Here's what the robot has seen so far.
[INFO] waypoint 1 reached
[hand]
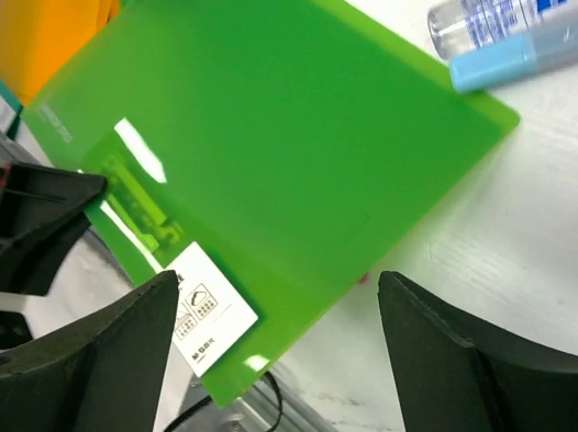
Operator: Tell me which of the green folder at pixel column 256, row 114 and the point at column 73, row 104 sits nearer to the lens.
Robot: The green folder at pixel column 256, row 114.
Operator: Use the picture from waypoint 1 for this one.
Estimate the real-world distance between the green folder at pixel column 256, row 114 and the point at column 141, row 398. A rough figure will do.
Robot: 9 in.
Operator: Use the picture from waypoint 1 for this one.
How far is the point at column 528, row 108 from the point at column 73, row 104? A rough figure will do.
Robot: 13 in.
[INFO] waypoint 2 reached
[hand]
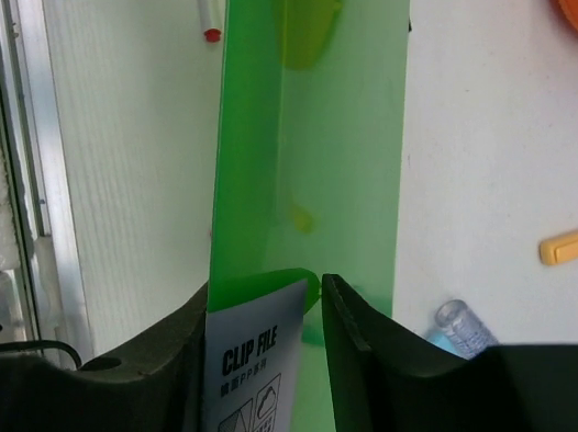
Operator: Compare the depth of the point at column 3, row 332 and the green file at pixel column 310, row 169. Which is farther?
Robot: The point at column 3, row 332.
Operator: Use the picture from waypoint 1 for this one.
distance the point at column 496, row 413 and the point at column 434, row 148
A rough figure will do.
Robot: 8 in.
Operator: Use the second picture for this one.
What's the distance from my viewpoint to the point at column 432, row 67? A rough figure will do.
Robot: 14 in.
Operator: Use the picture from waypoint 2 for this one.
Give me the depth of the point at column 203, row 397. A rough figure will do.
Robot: 4 in.
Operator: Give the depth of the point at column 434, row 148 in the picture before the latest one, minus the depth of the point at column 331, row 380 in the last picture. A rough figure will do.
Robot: 5 in.
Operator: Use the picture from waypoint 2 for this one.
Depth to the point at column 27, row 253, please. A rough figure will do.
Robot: 12 in.
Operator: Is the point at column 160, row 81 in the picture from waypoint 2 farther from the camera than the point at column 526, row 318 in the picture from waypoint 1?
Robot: Yes.
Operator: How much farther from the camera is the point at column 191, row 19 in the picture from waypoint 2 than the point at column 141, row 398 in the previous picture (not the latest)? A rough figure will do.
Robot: 8 in.
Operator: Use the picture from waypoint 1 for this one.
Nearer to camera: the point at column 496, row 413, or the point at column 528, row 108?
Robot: The point at column 496, row 413.
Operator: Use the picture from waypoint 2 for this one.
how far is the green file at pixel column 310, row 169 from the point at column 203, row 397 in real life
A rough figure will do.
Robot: 3 in.
